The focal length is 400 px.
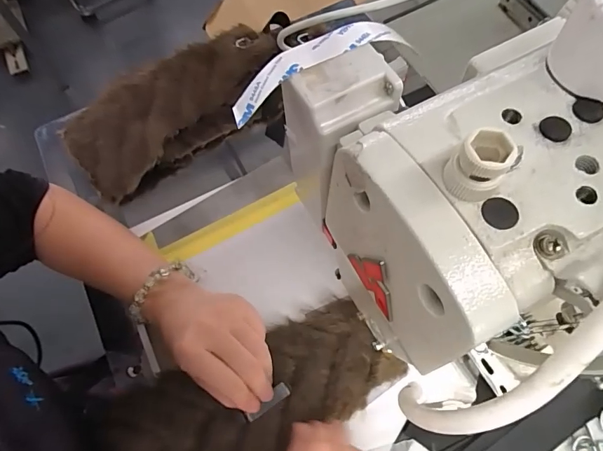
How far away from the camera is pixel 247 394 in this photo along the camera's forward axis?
297 mm

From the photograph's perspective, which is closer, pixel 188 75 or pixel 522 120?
pixel 522 120

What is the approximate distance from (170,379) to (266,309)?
108 mm

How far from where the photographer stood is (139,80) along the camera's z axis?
46.0 centimetres

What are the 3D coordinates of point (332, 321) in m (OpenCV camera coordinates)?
(0.029, 0.089, 0.372)

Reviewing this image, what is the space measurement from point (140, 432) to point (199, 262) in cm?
15.9

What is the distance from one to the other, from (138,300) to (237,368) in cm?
11.6

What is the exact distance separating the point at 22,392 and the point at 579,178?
1.229 feet

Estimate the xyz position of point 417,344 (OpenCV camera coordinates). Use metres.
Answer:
(0.050, 0.052, 0.174)

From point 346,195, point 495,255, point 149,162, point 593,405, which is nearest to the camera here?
point 495,255

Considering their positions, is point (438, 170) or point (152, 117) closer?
point (438, 170)

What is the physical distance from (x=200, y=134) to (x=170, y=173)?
0.060 metres

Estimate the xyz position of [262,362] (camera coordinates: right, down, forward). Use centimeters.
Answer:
(-2.9, 10.3, 30.0)

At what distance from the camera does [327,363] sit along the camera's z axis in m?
0.357

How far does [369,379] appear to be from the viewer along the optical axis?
352 millimetres

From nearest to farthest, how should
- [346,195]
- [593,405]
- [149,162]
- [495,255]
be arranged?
[495,255]
[346,195]
[593,405]
[149,162]

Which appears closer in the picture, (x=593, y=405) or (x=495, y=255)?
(x=495, y=255)

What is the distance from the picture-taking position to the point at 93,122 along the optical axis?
445 millimetres

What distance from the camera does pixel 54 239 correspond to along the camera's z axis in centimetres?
37.7

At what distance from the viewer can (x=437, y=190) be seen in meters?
0.147

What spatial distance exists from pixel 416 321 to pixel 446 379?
0.727 ft

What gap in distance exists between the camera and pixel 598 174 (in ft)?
0.485

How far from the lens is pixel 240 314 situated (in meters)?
0.312
